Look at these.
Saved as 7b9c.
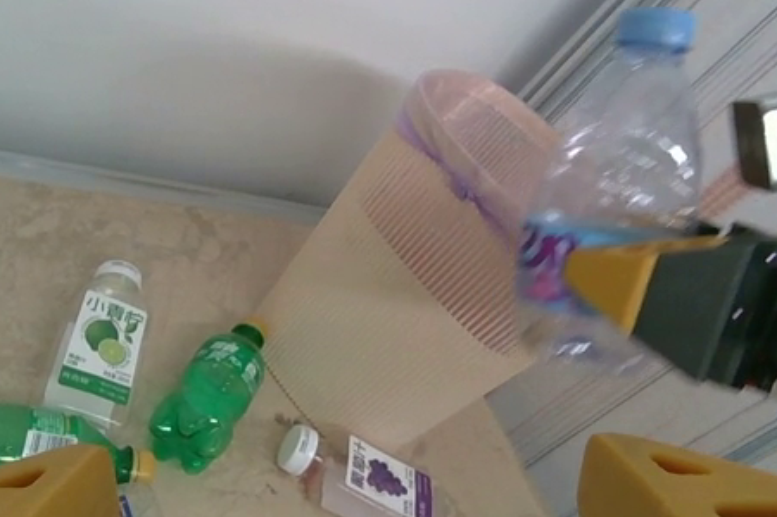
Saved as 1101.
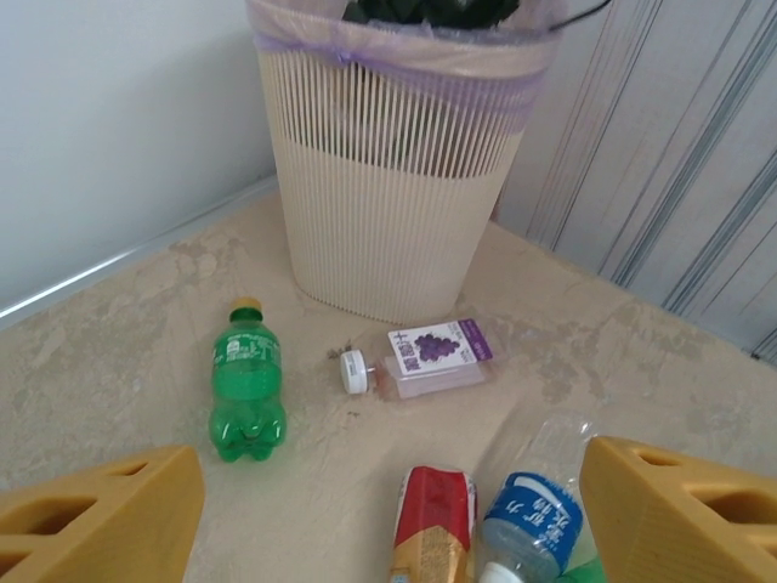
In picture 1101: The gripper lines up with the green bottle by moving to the left.
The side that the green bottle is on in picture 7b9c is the left.
